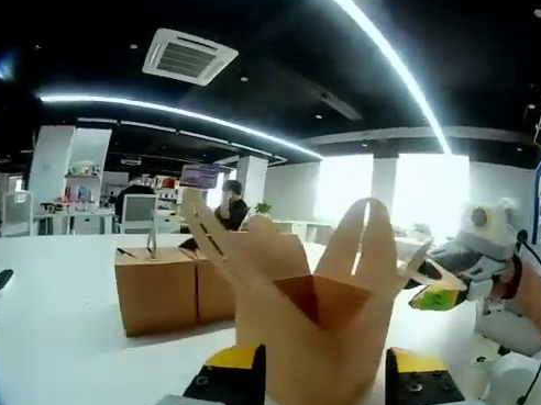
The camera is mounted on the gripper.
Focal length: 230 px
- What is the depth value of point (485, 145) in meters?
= 2.75
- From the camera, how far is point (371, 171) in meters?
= 4.62
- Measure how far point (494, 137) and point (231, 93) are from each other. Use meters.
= 4.12
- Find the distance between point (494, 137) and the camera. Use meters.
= 2.28
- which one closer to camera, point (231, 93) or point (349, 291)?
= point (349, 291)
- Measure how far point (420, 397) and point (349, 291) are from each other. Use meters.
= 0.16
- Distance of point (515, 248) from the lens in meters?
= 0.15
